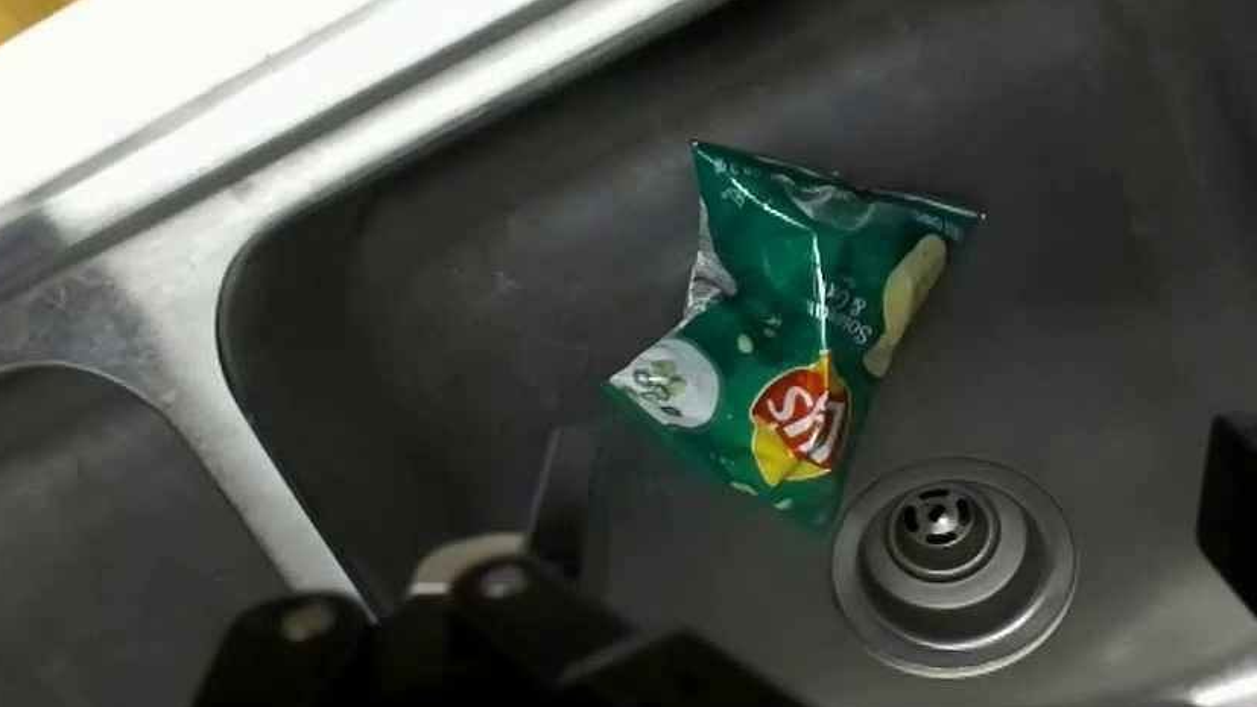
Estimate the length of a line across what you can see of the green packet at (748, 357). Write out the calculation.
Actual span: about 12.1 cm
Edge pixels: (698, 460), (837, 176)
Span in the image = sqrt((837 - 698)^2 + (460 - 176)^2) = 316 px
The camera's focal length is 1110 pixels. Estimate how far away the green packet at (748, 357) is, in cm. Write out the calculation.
Distance = focal length * actual span / span in the image = 1110 * 12.1 / 316 = 42.5 cm
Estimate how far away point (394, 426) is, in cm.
45.9
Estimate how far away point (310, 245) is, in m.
0.401
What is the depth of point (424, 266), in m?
0.473
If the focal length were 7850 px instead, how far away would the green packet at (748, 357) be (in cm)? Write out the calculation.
Distance = focal length * actual span / span in the image = 7850 * 12.1 / 316 = 300.6 cm
